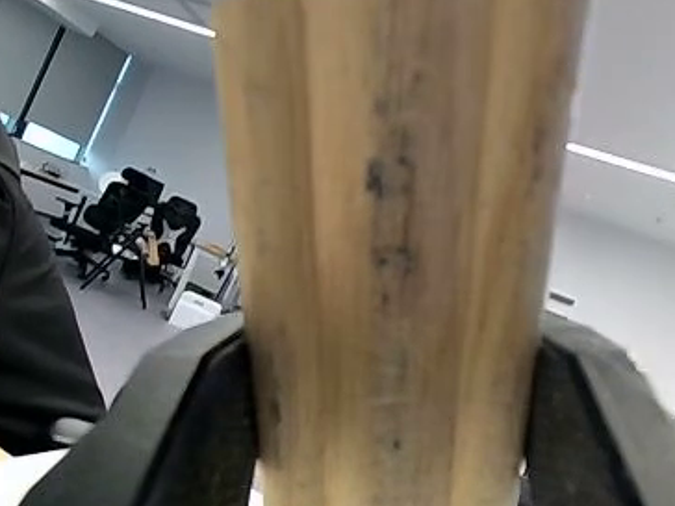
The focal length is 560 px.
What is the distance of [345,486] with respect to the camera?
8.3 cm

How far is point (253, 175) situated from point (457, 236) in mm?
28

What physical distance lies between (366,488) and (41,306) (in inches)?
33.61

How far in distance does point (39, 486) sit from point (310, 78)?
0.176ft

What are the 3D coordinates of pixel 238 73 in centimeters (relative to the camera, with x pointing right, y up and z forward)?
(-1.2, 2.3, 7.3)

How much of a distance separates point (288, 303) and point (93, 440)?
0.091 feet

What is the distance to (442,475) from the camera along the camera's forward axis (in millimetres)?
82

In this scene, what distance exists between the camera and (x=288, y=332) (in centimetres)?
7.8

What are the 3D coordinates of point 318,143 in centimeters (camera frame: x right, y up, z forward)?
(-0.2, 1.3, 7.0)

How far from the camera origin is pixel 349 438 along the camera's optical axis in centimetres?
8.0

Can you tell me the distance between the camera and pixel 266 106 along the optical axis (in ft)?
0.235

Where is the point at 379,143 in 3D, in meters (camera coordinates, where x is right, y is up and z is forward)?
(0.005, 0.013, 0.068)

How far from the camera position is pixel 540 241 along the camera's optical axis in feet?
0.233

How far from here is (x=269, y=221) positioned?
7.5cm

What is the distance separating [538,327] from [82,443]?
59 mm

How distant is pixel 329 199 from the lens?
71 millimetres

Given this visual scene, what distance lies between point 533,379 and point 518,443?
0.011m

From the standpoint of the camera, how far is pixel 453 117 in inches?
2.60
